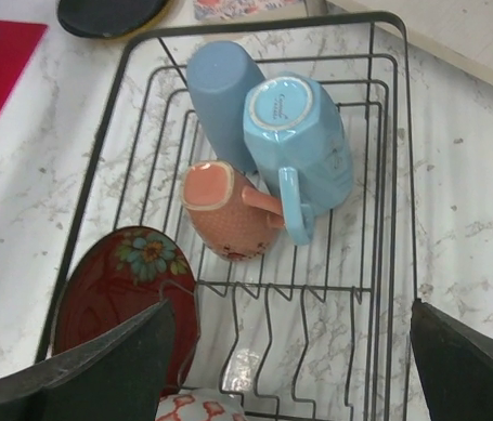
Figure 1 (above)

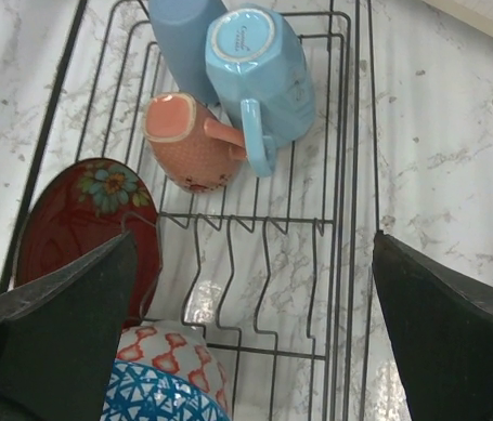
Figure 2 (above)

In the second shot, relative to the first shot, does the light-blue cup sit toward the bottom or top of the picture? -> top
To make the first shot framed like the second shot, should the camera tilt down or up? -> down
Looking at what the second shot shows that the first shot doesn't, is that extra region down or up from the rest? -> down
